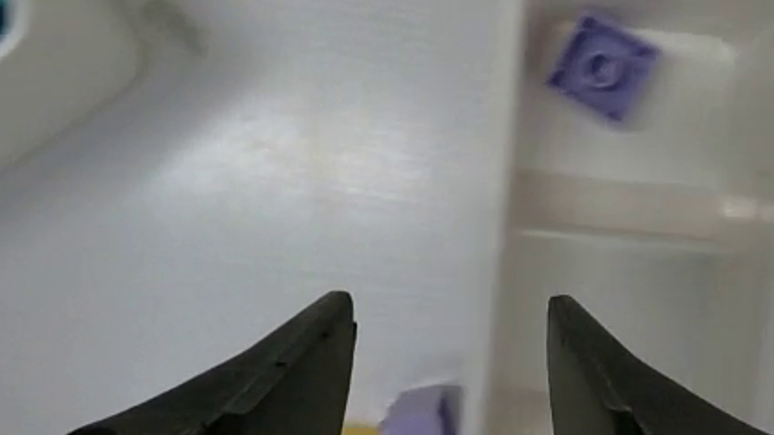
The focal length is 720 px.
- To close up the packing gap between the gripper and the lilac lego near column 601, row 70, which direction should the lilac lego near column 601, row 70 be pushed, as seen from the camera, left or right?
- left
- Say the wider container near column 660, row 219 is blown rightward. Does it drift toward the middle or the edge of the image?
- the edge
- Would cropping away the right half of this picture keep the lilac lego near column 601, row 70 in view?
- no
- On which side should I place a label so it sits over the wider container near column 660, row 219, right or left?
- right
